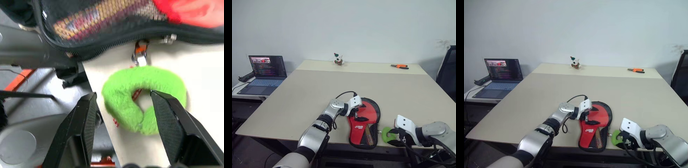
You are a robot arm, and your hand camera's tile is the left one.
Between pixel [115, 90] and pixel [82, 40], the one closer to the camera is pixel [115, 90].
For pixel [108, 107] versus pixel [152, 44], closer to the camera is pixel [108, 107].
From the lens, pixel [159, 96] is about 91 millimetres away.
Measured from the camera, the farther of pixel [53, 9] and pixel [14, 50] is pixel [14, 50].
